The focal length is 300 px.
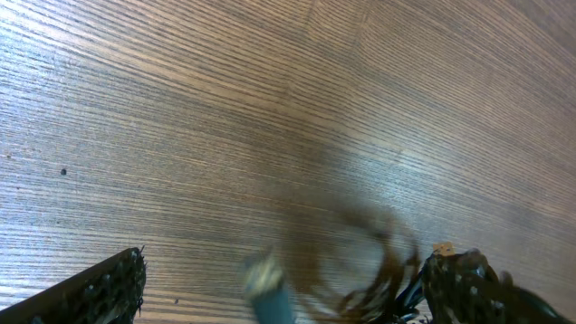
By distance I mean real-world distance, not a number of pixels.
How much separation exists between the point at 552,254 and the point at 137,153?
0.443 metres

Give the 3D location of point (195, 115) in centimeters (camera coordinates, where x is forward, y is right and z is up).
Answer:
(16.7, -5.3, 2.6)

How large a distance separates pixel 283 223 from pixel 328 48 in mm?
119

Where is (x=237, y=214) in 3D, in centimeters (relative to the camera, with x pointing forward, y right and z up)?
(18.8, -3.2, -3.3)

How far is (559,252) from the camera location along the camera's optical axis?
34.0 cm

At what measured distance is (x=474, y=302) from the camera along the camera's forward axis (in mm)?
71

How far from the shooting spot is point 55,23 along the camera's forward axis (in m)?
0.136

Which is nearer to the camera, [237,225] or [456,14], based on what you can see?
[237,225]

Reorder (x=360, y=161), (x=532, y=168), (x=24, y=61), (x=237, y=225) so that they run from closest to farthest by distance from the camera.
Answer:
(x=24, y=61)
(x=237, y=225)
(x=360, y=161)
(x=532, y=168)

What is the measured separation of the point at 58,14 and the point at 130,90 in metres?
0.043

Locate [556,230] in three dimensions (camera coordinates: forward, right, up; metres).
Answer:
(0.329, 0.305, -0.078)

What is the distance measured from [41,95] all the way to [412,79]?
226 millimetres

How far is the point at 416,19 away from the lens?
0.207 meters

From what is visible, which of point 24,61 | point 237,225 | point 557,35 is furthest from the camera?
point 557,35

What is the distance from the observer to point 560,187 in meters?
0.315

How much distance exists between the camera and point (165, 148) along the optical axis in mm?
164

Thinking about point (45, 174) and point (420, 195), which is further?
point (420, 195)

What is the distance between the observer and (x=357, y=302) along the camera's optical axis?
0.789 ft

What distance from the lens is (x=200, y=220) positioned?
180 millimetres

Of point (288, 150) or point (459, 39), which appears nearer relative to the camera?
point (288, 150)

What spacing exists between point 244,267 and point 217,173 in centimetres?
6.8

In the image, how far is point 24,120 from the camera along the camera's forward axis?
0.139m

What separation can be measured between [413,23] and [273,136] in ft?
0.426
